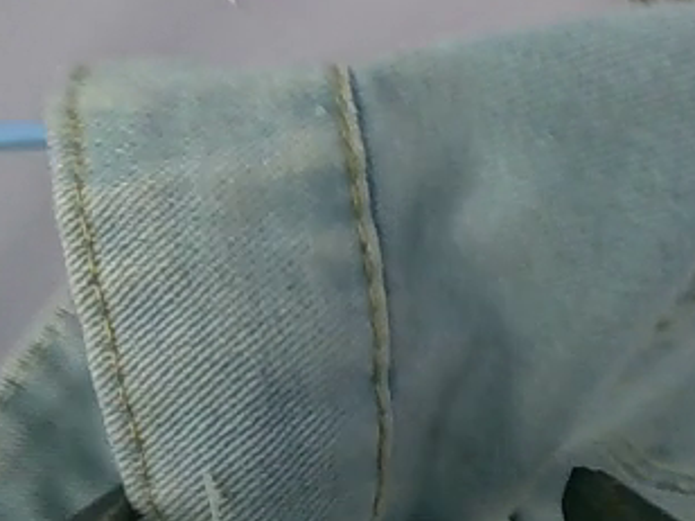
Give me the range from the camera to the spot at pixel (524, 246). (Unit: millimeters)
That's 124mm.
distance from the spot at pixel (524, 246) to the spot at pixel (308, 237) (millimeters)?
Close to 31mm.
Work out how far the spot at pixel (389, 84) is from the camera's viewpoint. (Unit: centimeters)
Looks like 12.4cm.
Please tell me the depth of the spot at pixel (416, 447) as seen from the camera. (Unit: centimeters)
About 13.2cm from the camera.
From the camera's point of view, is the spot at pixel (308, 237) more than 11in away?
no
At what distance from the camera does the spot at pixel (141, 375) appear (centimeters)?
Its depth is about 11.4cm.
